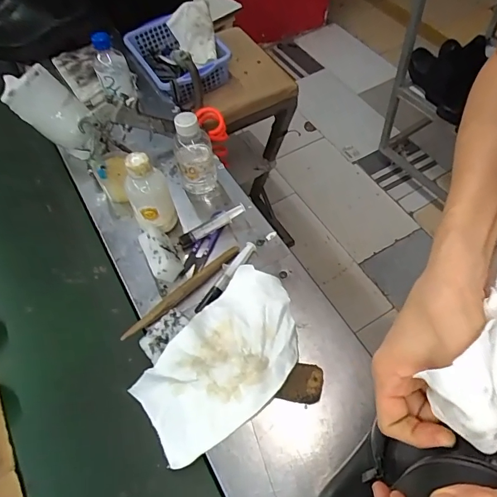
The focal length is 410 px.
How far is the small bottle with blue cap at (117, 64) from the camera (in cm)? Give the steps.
Opposite edges: (96, 32), (129, 106)
Physical size: about 14.9 cm
Size in pixels = sqrt((129 - 96)^2 + (106 - 32)^2) = 81 px
Distance = focal length * physical size / size in pixels = 410 * 14.9 / 81 = 75.4 cm
